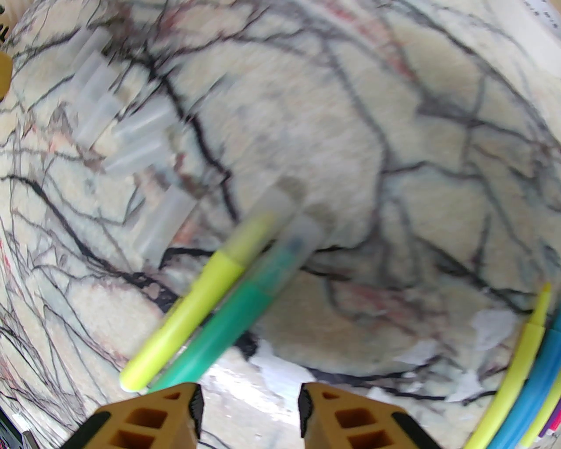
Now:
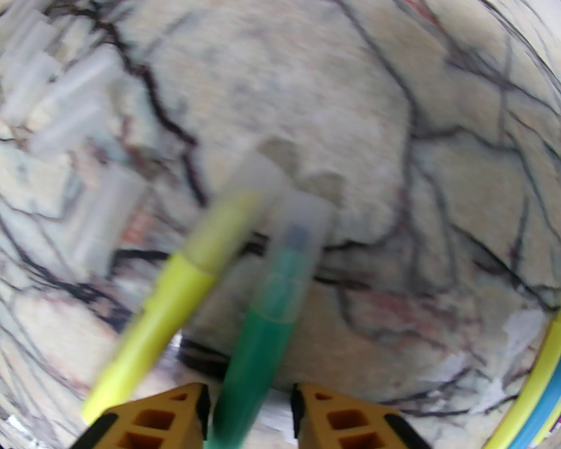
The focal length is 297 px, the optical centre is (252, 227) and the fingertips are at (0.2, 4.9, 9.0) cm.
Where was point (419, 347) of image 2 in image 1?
[391, 331]
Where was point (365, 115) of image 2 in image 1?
[349, 156]
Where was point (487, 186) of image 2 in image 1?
[447, 206]
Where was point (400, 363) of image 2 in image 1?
[377, 343]
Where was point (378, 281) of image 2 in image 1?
[356, 275]
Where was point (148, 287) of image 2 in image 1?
[191, 275]
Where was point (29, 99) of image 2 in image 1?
[97, 128]
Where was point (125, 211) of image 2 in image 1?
[179, 219]
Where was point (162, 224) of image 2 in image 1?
[204, 230]
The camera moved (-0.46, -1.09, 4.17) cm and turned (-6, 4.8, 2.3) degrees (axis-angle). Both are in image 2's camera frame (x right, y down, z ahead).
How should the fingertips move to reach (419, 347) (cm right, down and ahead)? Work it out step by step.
In image 1: (391, 331)
Lens distortion: too large to triangulate
Depth ≈ 8.7 cm
Right of the camera ≈ 6.0 cm
Down from the camera ≈ 4.4 cm
From the fingertips = (right, down, depth) − fingertips = (6.0, 4.4, 8.7) − (0.2, 4.9, 9.0) = (5.8, -0.5, -0.3) cm
Between the fingers? no
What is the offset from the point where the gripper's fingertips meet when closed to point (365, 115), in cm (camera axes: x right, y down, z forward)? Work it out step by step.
In image 1: (349, 156)
Lens distortion: too large to triangulate
Depth ≈ 8.5 cm
Right of the camera ≈ 3.6 cm
Down from the camera ≈ -3.6 cm
From the fingertips = (right, down, depth) − fingertips = (3.6, -3.6, 8.5) − (0.2, 4.9, 9.0) = (3.4, -8.5, -0.5) cm
Between the fingers? no
